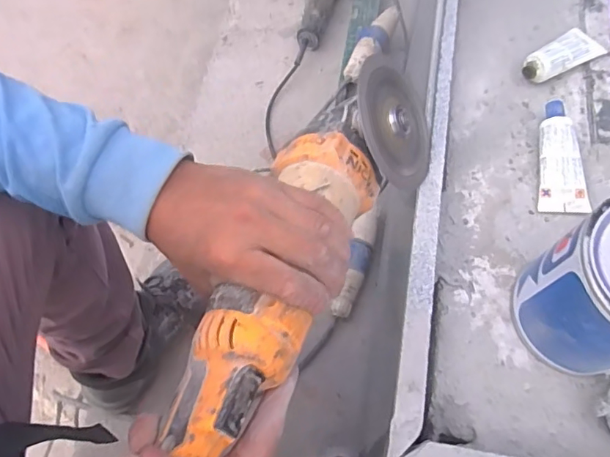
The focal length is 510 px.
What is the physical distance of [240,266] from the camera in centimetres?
29.0

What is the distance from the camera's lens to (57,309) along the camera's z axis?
542 mm

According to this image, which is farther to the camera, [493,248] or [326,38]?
[326,38]

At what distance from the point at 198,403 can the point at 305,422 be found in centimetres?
53.5

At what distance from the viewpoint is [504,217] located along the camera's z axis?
44.6cm

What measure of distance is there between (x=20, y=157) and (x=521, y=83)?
45.4 cm

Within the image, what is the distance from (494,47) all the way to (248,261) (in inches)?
16.11

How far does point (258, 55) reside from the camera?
42.19 inches

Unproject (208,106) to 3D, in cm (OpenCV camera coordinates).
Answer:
(-18.9, -24.1, 101.8)

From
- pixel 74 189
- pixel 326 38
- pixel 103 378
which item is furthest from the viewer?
pixel 326 38

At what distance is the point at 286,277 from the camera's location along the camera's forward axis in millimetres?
286

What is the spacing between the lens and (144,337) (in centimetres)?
66.6

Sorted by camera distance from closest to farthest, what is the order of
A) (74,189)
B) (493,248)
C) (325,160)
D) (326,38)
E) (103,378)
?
(74,189), (325,160), (493,248), (103,378), (326,38)

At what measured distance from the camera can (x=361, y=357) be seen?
80.3cm

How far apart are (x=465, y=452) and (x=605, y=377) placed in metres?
0.139

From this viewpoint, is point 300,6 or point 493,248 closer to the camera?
point 493,248

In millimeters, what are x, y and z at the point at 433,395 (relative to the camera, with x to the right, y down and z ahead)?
(100, 130, 387)

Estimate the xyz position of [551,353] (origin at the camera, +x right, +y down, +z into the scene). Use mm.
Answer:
(185, 94, 368)

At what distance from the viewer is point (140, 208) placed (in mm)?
326

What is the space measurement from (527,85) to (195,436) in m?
0.457

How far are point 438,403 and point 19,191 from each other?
327mm

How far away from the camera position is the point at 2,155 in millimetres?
318
